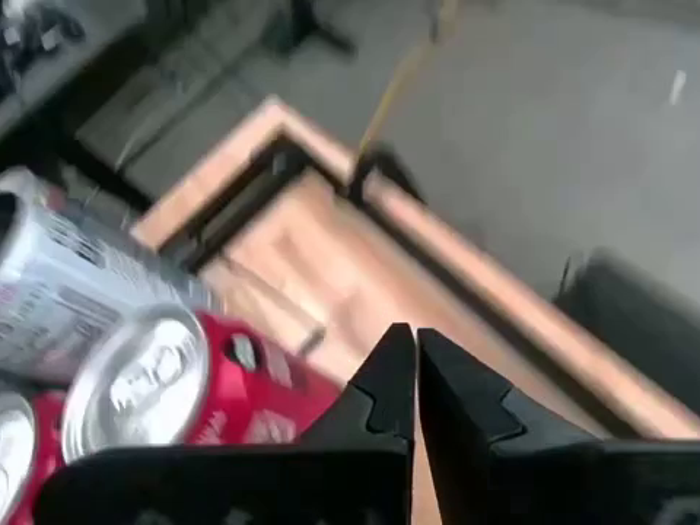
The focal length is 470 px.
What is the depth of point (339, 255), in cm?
50.3
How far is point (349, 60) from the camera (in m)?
2.161
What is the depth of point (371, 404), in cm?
6.8
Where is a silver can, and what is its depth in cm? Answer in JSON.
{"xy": [15, 298], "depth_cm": 14.5}
